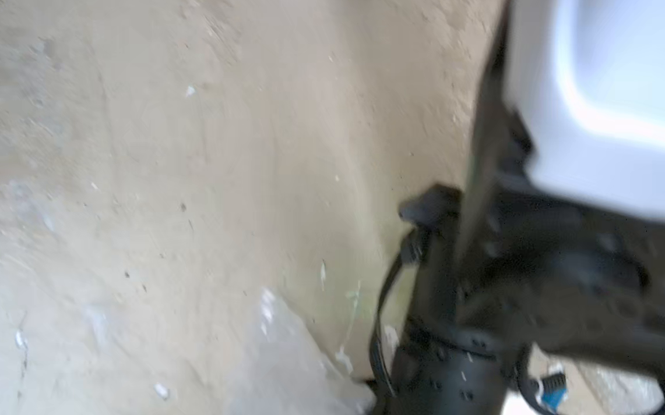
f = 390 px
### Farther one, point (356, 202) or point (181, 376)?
That would be point (356, 202).

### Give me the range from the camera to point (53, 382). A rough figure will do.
187 mm from the camera.

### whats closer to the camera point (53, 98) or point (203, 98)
The nearer one is point (53, 98).

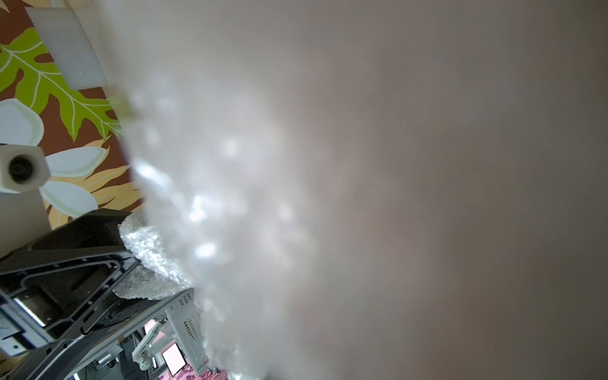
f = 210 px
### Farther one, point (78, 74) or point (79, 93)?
That would be point (79, 93).

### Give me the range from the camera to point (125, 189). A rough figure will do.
558 mm from the camera.

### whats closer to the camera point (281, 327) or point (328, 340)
The nearer one is point (328, 340).

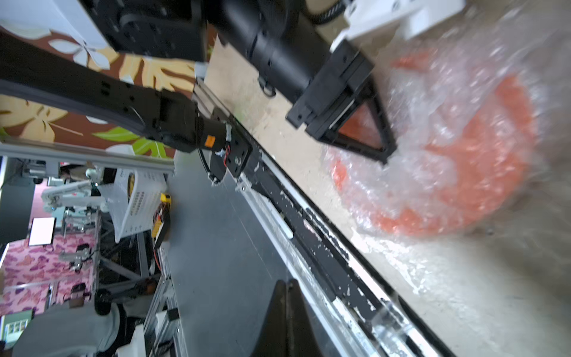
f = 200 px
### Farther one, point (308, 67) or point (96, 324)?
That would be point (96, 324).

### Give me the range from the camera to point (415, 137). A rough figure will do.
170 mm from the camera.

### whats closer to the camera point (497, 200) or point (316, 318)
The nearer one is point (497, 200).

